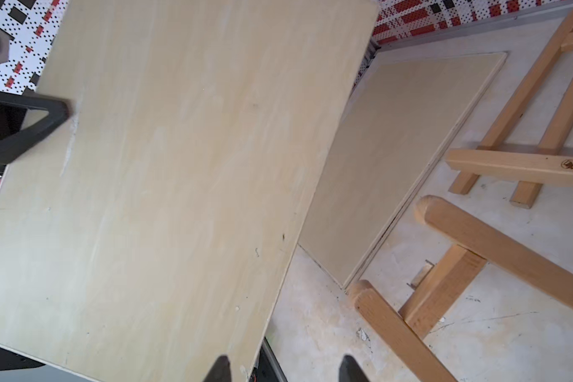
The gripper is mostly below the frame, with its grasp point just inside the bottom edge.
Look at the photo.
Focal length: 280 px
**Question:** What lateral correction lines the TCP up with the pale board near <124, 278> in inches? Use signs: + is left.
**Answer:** 5.7

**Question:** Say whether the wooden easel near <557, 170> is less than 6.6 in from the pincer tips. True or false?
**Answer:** false

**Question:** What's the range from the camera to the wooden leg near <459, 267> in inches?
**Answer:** 7.2

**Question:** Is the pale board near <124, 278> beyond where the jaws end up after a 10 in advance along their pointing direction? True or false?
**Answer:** false

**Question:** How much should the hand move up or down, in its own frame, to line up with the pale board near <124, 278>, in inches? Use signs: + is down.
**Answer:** 3.2

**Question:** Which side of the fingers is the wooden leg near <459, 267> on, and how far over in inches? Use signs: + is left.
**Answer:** -4.6

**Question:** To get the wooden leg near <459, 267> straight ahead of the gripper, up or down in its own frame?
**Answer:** down

